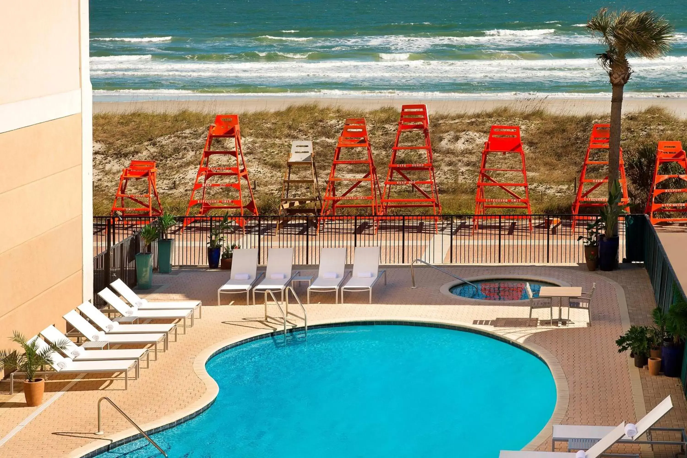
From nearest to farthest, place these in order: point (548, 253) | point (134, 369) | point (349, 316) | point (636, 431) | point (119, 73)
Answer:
1. point (636, 431)
2. point (134, 369)
3. point (349, 316)
4. point (548, 253)
5. point (119, 73)

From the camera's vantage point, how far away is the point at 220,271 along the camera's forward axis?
21.4 metres

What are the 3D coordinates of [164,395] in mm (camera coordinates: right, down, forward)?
(-2582, 2400, 13555)

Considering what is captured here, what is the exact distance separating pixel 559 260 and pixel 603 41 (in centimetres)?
569

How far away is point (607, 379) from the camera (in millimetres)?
13906

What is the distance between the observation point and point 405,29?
7262 cm

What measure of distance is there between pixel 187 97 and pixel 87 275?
3464 cm

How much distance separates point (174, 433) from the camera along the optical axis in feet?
40.6

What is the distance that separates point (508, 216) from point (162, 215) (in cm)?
925

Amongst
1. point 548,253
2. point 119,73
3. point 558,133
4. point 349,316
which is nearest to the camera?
point 349,316

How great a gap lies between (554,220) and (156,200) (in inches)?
512

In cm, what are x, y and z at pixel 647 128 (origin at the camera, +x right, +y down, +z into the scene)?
(1156, -380, 3566)

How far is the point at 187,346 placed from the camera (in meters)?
15.9

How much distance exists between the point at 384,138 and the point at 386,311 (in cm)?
1881

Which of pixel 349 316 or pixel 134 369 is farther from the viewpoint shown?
pixel 349 316

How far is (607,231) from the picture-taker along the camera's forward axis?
2083cm

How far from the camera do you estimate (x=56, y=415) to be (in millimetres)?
12789

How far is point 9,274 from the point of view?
1359cm

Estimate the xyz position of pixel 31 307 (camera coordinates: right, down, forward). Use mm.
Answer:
(-4787, 1203, 14414)

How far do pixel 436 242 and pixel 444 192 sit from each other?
804 cm

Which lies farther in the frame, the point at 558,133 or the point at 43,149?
the point at 558,133

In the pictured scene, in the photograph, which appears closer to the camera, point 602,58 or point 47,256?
point 47,256

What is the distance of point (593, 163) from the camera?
86.6 feet
